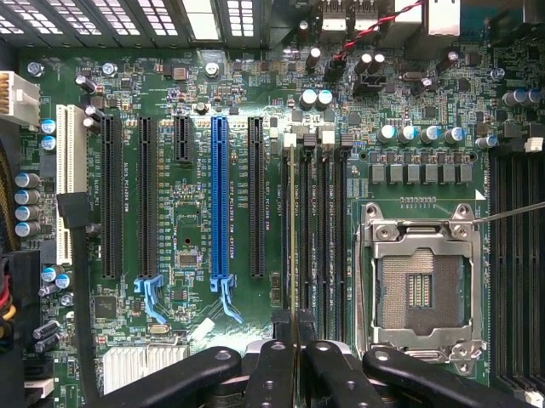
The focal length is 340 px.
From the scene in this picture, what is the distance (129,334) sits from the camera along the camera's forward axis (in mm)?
192

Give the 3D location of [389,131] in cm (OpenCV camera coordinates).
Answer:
(6.7, -4.4, 19.0)

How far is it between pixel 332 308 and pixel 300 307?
0.062 feet

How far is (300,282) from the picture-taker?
19.3 centimetres

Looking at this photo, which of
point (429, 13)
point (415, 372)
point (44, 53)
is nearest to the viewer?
point (415, 372)

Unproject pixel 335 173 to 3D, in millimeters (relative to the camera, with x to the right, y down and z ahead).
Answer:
(37, -20, 195)

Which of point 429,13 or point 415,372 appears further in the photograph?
point 429,13

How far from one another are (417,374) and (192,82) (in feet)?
0.59

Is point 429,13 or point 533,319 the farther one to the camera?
point 533,319

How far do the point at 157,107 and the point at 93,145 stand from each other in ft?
0.14

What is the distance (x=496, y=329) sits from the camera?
0.650ft

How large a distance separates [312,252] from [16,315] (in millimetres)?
159

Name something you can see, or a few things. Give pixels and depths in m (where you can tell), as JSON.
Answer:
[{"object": "green mobo", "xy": [192, 213], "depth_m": 0.194}, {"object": "CPU socket", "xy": [419, 289], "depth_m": 0.196}, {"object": "ram", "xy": [292, 229]}]

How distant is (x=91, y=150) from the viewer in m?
0.19

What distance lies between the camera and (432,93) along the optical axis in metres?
0.20

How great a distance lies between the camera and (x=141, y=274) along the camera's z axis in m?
0.18

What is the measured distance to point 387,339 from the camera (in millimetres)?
192

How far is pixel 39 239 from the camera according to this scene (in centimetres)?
19.0
